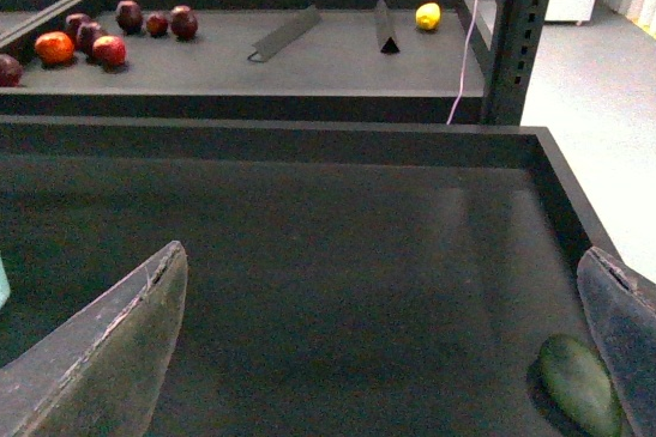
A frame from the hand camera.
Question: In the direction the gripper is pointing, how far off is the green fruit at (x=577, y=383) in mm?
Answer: 202 millimetres

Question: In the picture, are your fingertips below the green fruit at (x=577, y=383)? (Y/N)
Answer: N

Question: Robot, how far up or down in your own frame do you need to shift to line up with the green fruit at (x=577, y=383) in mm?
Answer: 339 millimetres down

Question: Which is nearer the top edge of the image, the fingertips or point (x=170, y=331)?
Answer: the fingertips

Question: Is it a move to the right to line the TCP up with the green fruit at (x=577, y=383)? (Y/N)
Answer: Y

